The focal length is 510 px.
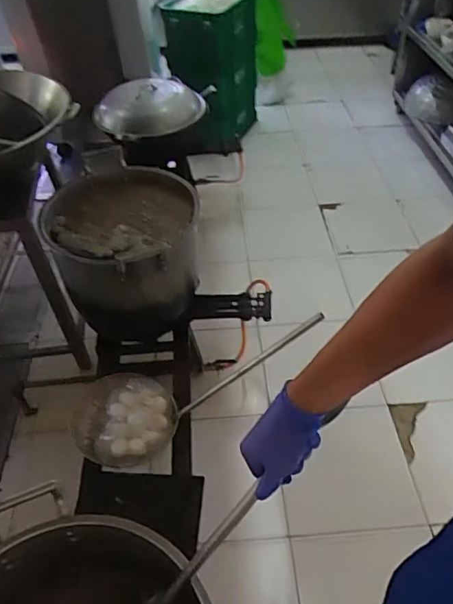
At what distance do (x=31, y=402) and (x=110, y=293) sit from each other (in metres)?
0.557

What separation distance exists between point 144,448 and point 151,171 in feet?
2.398

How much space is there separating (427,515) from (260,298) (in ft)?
2.625

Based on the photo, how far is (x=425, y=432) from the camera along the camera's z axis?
5.187ft

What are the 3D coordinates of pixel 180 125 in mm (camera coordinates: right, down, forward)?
(-180, -695, 1982)

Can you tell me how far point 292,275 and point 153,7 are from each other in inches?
57.34

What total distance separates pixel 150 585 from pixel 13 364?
1.040 meters

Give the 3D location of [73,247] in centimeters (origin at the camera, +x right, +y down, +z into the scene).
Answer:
(-36.4, -12.9, 120.6)

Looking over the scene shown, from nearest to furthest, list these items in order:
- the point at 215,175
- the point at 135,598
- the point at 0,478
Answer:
the point at 135,598 → the point at 0,478 → the point at 215,175

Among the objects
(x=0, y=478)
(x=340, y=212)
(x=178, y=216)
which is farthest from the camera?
(x=340, y=212)

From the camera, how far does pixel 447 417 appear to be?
1.589 metres

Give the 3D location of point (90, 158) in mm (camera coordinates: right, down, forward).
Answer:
(-369, -390, 1365)

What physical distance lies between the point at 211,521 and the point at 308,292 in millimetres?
950

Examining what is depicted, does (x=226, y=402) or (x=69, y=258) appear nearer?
(x=69, y=258)

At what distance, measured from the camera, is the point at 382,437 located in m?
1.573

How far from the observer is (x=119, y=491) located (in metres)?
1.184

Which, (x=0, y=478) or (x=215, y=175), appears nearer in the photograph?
(x=0, y=478)

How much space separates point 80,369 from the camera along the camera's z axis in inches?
66.42

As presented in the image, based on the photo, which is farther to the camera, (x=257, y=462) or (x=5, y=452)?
(x=5, y=452)

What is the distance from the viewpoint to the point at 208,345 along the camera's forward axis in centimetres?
184.7

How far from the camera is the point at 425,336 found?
507 mm

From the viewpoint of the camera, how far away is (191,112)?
1950 millimetres

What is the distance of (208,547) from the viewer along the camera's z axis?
0.668 m
